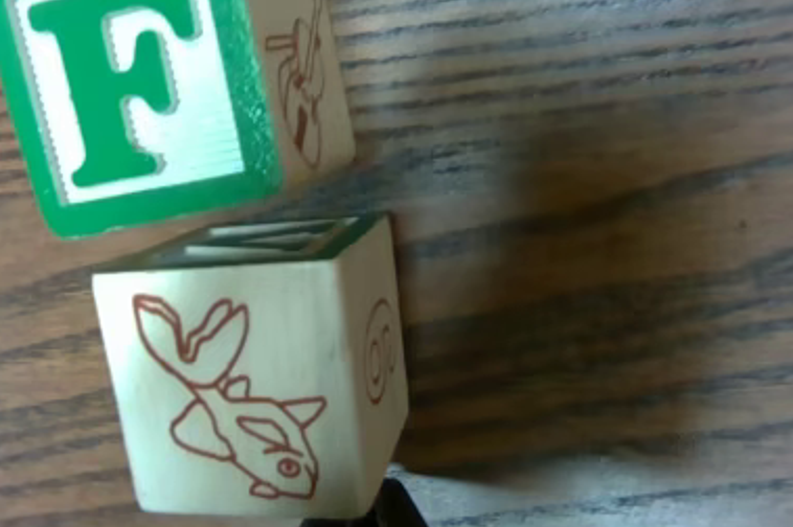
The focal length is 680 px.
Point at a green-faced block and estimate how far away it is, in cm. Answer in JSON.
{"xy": [160, 17], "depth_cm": 6.7}
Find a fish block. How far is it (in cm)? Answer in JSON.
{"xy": [247, 314], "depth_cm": 7.3}
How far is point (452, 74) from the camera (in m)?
0.091
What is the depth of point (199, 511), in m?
0.080
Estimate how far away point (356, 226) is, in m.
0.089
